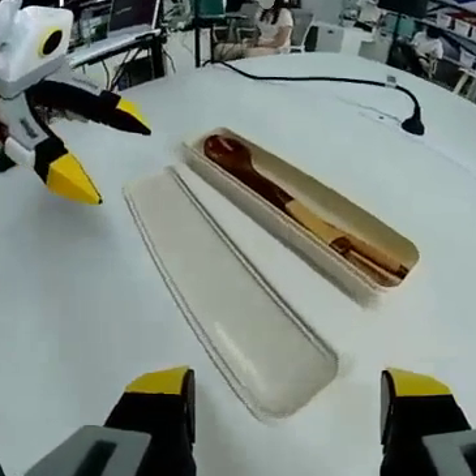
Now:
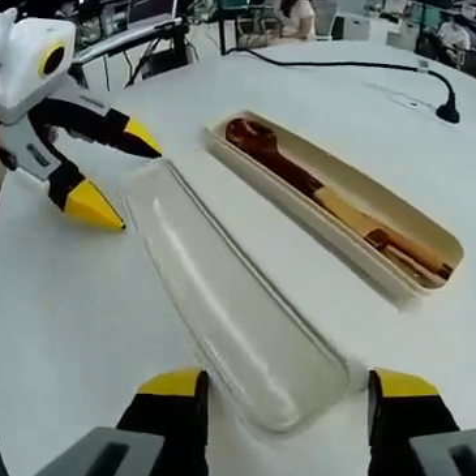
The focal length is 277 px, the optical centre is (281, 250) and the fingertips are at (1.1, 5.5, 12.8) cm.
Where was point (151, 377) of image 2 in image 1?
[138, 376]
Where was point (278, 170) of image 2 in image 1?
[252, 184]
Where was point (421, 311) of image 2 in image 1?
[382, 308]
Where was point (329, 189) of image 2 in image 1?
[298, 202]
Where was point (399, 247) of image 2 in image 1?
[360, 251]
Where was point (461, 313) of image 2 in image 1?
[420, 310]
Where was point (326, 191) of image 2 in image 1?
[296, 203]
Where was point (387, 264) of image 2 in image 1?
[350, 267]
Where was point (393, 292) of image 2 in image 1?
[356, 292]
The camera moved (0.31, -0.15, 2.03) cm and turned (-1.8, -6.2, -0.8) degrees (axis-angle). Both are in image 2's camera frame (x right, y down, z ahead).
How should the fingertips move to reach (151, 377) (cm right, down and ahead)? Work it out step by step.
Match in image 1: (138, 376)
Lens distortion: too large to triangulate
Depth by eye ≈ 12.0 cm
Right of the camera ≈ -6.7 cm
Down from the camera ≈ 6.6 cm
Offset = (right, down, depth) - fingertips = (-6.7, 6.6, 12.0) - (1.1, 5.5, 12.8) = (-7.8, 1.1, -0.8) cm
Would the fingertips close on that exact spot? no
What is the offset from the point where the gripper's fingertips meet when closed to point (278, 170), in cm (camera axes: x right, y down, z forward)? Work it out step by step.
Match in image 1: (252, 184)
Lens distortion: small
Without the rotation = (252, 184) rotated by (1.8, 6.2, 0.8) degrees = (283, 175)
Shift in x = 283 - 278 = 5 px, too small to triangulate
Depth by eye ≈ 19.0 cm
Right of the camera ≈ -0.2 cm
Down from the camera ≈ -5.7 cm
Offset = (right, down, depth) - fingertips = (-0.2, -5.7, 19.0) - (1.1, 5.5, 12.8) = (-1.3, -11.2, 6.2) cm
Would the fingertips close on that exact spot? no
